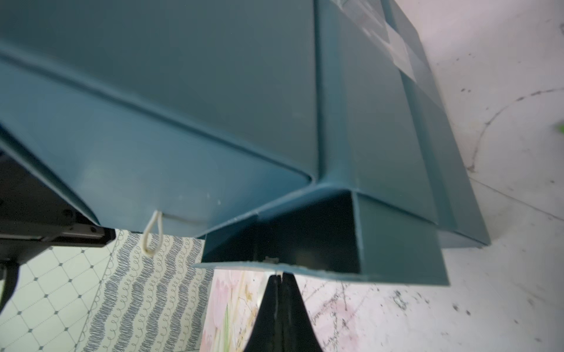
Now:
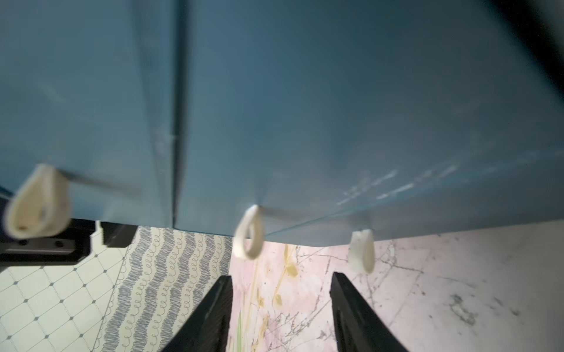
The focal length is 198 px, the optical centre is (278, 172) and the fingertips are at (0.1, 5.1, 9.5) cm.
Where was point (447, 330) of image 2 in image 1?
[390, 314]
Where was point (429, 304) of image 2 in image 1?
[381, 297]
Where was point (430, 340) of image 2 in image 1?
[380, 321]
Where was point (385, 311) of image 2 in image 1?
[352, 302]
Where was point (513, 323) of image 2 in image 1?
[425, 307]
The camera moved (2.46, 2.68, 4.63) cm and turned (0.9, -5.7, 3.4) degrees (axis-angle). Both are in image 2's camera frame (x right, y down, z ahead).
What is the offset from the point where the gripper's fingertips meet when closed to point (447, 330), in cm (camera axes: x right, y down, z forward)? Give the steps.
Same point in image 1: (390, 314)
Lens distortion: small
With the camera's turn undone = (390, 314) rotated by (-0.9, 5.7, -3.4) degrees = (428, 321)
Parallax in x = 428 - 447 = -19 px
Pixels from centre = 428 - 278 = 150 px
Depth = (focal length × move right - pixels from centre × move ahead) / parallax = (198 × 2.46 - 150 × 4.63) / (-19) = (487.08 - 694.5) / (-19) = -207.42 / (-19) = 10.9 cm
Right of the camera ≈ 9.3 cm
Down from the camera ≈ 8.1 cm
From the fingertips = (right, down, depth) - fingertips = (9.3, 8.1, 10.9) - (0.1, 5.1, 9.5) = (9.2, 3.0, 1.4) cm
Between the fingers? no
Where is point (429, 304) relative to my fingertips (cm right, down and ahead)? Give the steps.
Same point in image 1: (381, 297)
Lens distortion: small, but non-square pixels can throw off triangulation
Depth by eye ≈ 11.9 cm
Right of the camera ≈ 9.1 cm
Down from the camera ≈ 7.4 cm
From the fingertips = (right, down, depth) - fingertips = (9.1, 7.4, 11.9) - (0.1, 5.1, 9.5) = (9.0, 2.3, 2.4) cm
Between the fingers? no
